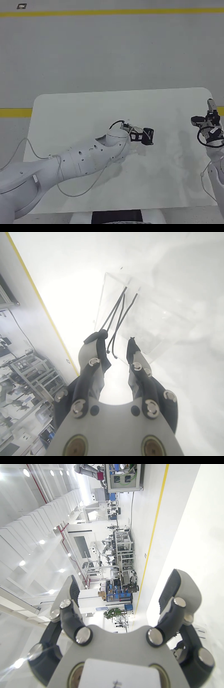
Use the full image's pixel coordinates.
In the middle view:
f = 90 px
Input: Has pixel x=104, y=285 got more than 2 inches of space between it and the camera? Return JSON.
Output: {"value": true}
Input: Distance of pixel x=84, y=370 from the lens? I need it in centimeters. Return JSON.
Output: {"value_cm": 8.7}
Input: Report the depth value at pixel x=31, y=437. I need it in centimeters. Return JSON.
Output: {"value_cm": 398.0}
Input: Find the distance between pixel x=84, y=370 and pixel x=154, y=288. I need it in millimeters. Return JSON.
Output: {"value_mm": 121}
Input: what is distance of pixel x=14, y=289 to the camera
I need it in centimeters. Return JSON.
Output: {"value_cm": 202.5}
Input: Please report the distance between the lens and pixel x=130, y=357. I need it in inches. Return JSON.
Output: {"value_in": 4.4}
